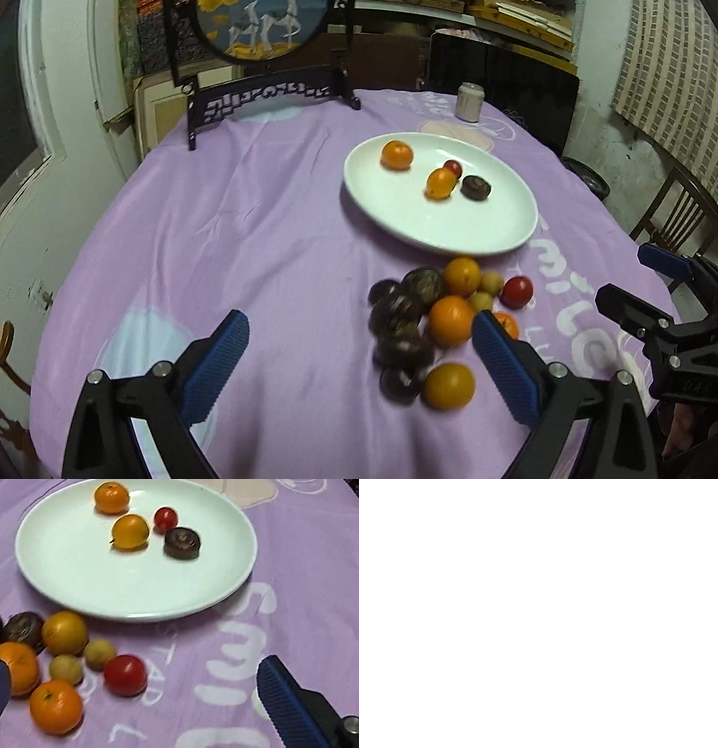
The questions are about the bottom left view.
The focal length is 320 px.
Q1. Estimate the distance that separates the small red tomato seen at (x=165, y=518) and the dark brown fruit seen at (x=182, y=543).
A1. Roughly 1.8 inches.

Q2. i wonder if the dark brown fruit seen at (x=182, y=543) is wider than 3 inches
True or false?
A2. False.

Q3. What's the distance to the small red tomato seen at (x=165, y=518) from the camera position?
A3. Roughly 14.0 inches.

